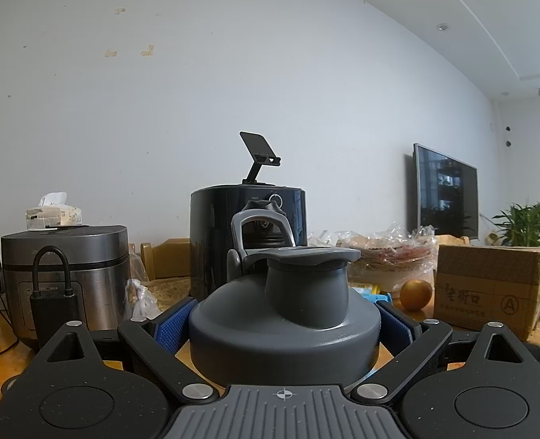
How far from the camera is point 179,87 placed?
95.4cm

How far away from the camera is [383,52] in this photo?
4.877 feet

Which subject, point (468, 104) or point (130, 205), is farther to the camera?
point (468, 104)

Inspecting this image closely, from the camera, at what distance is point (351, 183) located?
1.340 meters

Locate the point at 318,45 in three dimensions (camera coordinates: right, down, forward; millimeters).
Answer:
(221, -849, 1246)

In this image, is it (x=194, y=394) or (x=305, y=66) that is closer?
(x=194, y=394)

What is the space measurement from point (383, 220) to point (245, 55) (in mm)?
1036

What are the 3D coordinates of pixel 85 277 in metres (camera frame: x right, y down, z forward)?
(-0.284, 0.084, 0.383)

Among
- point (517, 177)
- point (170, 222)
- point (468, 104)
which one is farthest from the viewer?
point (517, 177)

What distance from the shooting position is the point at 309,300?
10.2cm

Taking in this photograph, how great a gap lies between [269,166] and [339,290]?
41.22 inches

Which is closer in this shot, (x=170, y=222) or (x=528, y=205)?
(x=170, y=222)

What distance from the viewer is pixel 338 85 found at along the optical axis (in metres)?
1.305

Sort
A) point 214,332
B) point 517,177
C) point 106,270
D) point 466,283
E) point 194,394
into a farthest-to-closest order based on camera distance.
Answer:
point 517,177 > point 466,283 > point 106,270 > point 214,332 > point 194,394

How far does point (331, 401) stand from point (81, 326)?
0.294 feet

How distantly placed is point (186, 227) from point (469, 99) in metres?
2.644

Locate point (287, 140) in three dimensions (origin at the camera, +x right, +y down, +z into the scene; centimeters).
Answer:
(6.7, -32.1, 116.8)

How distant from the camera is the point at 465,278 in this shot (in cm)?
48.5

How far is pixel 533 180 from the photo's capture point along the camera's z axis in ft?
7.010

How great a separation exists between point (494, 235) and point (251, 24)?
8.278ft

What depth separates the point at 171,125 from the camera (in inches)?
37.27

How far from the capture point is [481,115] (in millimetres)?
2240

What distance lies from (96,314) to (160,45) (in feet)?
3.129
